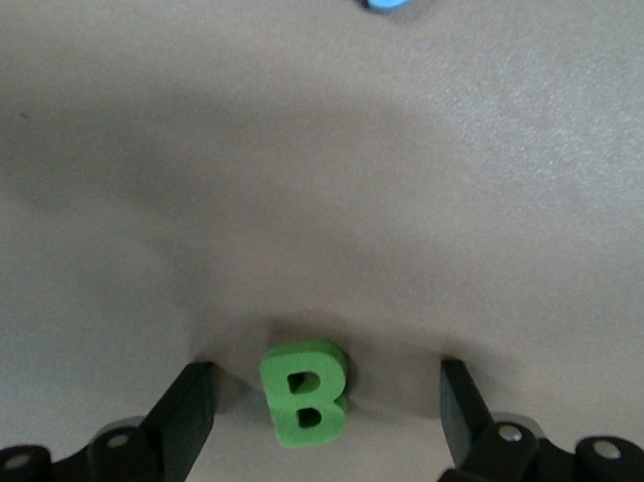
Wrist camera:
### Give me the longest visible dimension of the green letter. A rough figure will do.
It's about 3 cm long.

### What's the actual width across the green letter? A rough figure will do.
Probably around 2 cm.

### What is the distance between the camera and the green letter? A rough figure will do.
About 14 cm.

